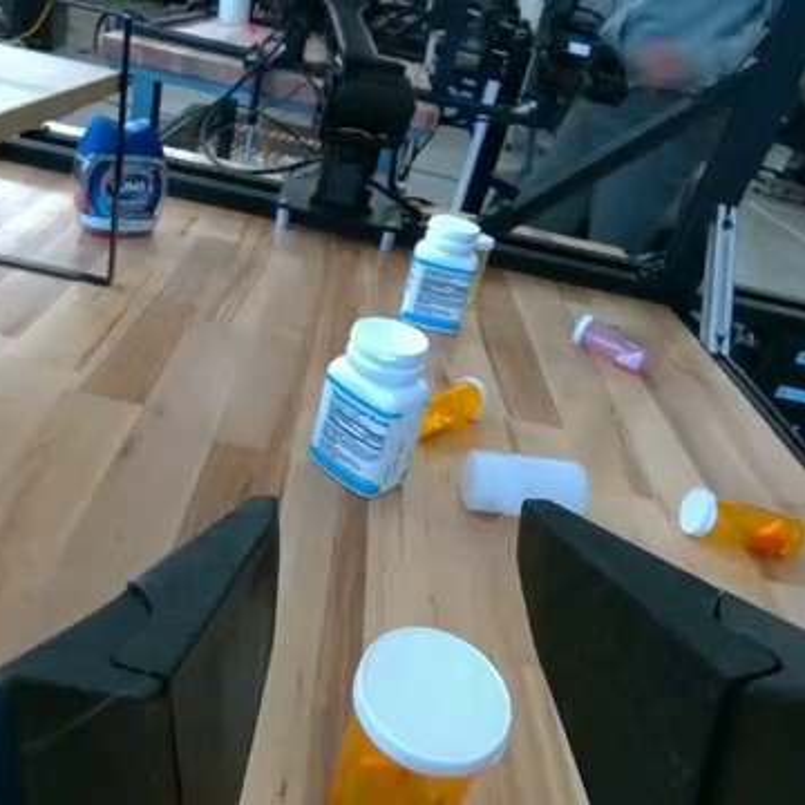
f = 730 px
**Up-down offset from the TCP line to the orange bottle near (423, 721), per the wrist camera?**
down: 9.1 cm

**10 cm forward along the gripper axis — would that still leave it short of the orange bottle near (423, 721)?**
no

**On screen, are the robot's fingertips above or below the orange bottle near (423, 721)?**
above

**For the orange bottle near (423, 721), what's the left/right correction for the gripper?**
right: 1.0 cm

